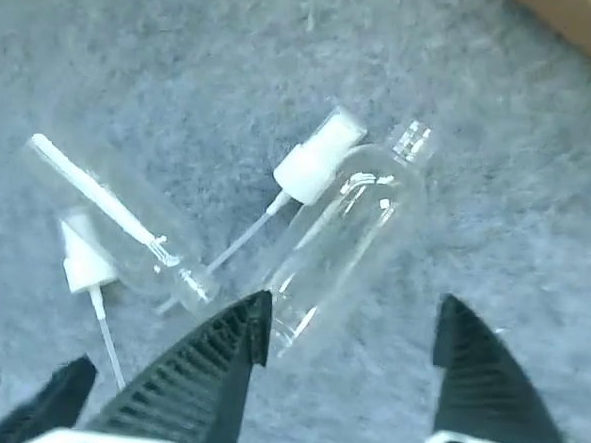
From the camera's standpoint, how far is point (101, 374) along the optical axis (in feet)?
0.832

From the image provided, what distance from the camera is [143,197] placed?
244 mm

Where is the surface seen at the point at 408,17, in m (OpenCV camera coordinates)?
(0.050, -0.090, 0.198)

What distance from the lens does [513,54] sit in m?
0.184

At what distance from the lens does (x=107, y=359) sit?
0.253 metres

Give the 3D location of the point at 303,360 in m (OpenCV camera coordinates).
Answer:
(0.004, 0.066, 0.214)

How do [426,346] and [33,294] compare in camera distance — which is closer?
[426,346]

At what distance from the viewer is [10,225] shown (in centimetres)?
27.6

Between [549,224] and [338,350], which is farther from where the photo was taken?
[338,350]

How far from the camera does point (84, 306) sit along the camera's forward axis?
25.8 centimetres

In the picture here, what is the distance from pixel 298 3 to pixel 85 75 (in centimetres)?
12.9

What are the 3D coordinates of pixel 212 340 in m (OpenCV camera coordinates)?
(-0.020, 0.028, 0.108)

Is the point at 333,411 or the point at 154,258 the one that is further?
the point at 154,258

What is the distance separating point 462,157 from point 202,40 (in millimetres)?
142

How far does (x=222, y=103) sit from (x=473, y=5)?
0.123 metres

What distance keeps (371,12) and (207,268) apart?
145 millimetres

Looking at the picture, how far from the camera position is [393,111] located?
0.657ft

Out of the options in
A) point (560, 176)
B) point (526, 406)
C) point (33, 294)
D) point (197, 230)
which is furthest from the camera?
point (33, 294)

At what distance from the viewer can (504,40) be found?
18.5cm

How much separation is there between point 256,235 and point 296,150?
4.8 centimetres

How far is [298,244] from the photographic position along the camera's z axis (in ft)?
0.705

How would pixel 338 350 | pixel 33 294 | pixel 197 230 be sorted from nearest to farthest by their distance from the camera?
1. pixel 338 350
2. pixel 197 230
3. pixel 33 294

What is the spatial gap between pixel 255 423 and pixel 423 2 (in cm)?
21.1
